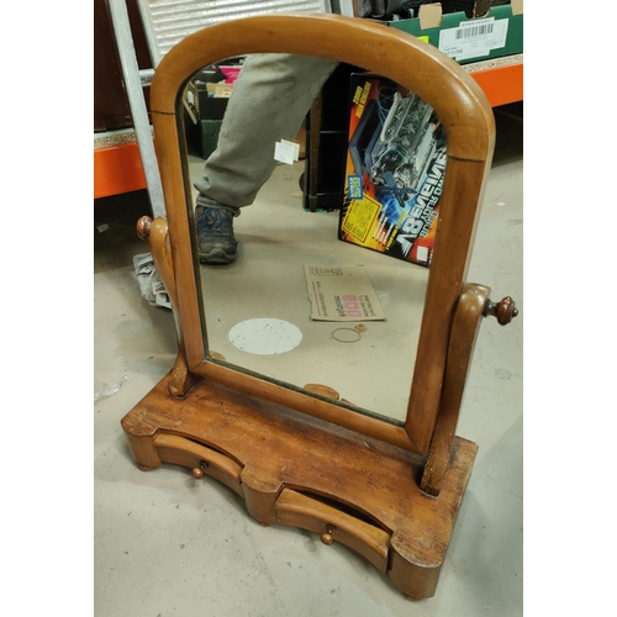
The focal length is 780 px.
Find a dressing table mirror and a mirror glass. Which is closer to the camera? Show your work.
Dressing table mirror: pixel (325, 420), depth ≈ 93.0 cm
Mirror glass: pixel (325, 238), depth ≈ 108.6 cm
Compare the depths: 93.0 < 108.6
Closer to the camera: dressing table mirror
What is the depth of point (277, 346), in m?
1.03
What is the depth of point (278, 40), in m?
0.76
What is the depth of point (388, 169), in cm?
95.5
